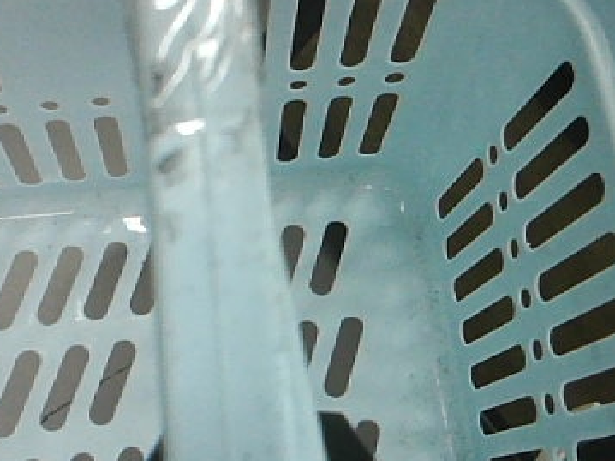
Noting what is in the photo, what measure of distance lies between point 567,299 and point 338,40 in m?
0.106

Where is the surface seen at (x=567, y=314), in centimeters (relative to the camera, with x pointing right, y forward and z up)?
(7.7, 25.6, -2.5)

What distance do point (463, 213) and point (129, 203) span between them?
0.135 meters

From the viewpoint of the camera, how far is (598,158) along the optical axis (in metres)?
0.234

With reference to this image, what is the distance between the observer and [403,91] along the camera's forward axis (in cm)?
30.4

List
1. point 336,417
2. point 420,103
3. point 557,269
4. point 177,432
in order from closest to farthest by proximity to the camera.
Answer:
point 177,432, point 336,417, point 557,269, point 420,103

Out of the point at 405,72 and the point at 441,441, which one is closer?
the point at 405,72

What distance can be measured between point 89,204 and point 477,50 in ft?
0.550

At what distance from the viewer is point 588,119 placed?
23.7 centimetres

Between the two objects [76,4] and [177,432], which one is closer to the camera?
[177,432]

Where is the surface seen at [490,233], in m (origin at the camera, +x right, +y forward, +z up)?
(0.064, 0.304, -0.001)

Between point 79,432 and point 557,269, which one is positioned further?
point 79,432

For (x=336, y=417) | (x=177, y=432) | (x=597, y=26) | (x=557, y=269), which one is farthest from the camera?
(x=557, y=269)

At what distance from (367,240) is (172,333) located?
269mm

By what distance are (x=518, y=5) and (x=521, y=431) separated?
0.455 ft

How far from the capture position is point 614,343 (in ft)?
0.763

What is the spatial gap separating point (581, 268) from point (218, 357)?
195mm

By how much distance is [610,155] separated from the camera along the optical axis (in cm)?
22.9

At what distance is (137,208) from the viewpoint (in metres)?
0.348

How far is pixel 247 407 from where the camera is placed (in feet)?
0.269

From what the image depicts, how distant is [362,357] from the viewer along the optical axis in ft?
1.101

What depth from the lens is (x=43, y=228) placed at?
0.342m

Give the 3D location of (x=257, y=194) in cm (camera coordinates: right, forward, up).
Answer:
(-0.5, 9.0, 0.4)
